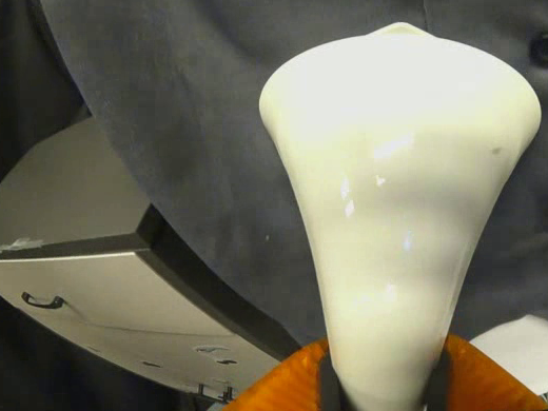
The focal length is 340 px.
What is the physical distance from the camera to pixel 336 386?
0.329 ft

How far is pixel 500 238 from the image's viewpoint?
156 mm

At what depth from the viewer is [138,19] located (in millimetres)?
125

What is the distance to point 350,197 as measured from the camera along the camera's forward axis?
10.6 cm

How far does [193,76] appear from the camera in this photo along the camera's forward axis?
14.3 cm

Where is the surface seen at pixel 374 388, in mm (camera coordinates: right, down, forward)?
(29, 73, 98)

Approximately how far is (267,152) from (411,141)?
0.249 ft

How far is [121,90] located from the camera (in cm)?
14.7

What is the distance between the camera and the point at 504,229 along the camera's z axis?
15.2 centimetres

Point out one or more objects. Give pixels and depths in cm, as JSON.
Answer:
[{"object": "glossy cream plastic garment steamer", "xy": [395, 204], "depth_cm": 10.0}]

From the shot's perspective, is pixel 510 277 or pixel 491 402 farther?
pixel 510 277

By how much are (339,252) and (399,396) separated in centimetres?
6.4

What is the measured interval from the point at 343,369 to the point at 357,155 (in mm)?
86

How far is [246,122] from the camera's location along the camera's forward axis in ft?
0.50

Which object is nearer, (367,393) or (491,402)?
(491,402)

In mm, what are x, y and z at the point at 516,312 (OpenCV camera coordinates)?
(177, 101, 199)

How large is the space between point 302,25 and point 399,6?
3.9 centimetres

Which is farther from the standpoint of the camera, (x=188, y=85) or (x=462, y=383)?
(x=188, y=85)
